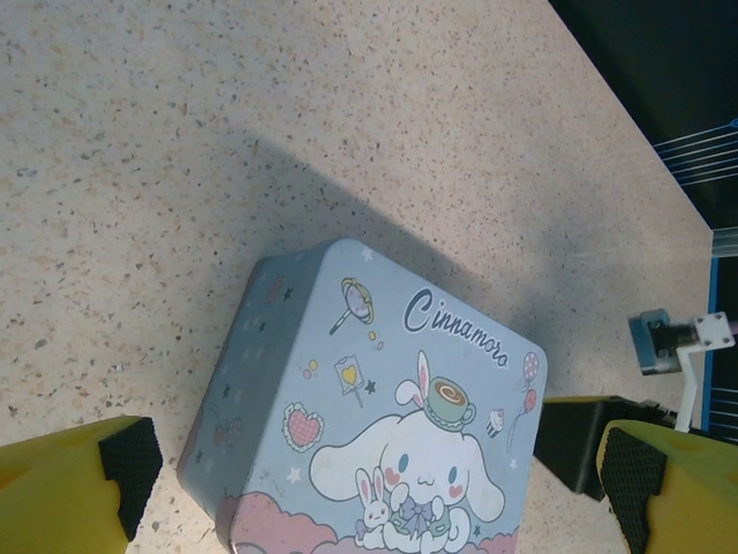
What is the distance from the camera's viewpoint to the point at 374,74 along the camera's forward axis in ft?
0.992

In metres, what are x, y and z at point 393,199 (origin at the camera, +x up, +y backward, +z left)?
(0.053, -0.307, -0.017)

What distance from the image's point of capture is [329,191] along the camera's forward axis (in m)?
0.275

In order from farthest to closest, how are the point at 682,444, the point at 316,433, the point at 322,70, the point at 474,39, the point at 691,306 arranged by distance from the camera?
the point at 691,306, the point at 474,39, the point at 322,70, the point at 316,433, the point at 682,444

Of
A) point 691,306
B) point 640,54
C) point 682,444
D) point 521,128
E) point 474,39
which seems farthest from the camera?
point 691,306

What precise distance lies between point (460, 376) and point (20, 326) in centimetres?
19.4

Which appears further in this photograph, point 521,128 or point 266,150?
point 521,128

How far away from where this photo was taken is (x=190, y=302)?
22.0 cm

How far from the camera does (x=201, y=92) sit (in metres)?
0.230

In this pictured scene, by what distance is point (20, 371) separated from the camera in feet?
0.584

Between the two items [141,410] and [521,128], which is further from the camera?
[521,128]

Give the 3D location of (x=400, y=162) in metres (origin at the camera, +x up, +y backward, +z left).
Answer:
(0.079, -0.313, -0.022)

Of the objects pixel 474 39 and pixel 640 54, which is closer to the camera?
pixel 474 39

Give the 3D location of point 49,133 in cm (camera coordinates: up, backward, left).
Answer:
(6.1, -18.8, 13.6)

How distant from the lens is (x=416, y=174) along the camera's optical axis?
1.055 feet

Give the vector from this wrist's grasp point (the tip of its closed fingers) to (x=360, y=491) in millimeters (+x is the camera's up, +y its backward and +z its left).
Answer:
(-54, -91, 5)

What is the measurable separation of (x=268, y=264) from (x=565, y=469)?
22.5cm

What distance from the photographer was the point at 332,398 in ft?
0.585

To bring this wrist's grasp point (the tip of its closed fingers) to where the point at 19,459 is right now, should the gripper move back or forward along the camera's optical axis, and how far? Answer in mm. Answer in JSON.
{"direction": "back", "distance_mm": 22}

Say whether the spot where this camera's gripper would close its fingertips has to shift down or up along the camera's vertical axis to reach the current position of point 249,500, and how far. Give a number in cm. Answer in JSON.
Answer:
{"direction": "down", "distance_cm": 4.4}

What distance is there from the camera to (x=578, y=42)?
0.514 metres

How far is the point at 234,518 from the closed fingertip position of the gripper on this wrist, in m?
0.090

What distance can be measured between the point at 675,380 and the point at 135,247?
675 mm

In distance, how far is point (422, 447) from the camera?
20.7cm

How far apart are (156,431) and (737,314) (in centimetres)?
88.4

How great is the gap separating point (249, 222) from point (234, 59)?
3.50 inches

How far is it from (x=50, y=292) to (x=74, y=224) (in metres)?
0.030
